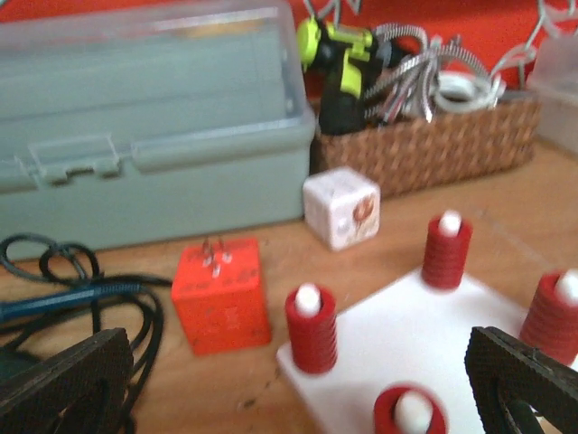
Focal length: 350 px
From the lens, the grey-green toolbox at [153, 108] is about 307 mm away.
From the lens, the white peg at [309, 298] is about 197 mm away.
From the lens, the wicker basket at [433, 145] is about 383 mm away.
From the lens, the small white cube at [340, 208] is about 317 mm away.
From the lens, the spot at pixel [32, 258] is about 377 mm away.
From the lens, the white plate at [406, 338] is about 236 mm away.
The nearer to the camera, of the yellow-green drill at [339, 64] and the orange-red block at [221, 294], is the orange-red block.
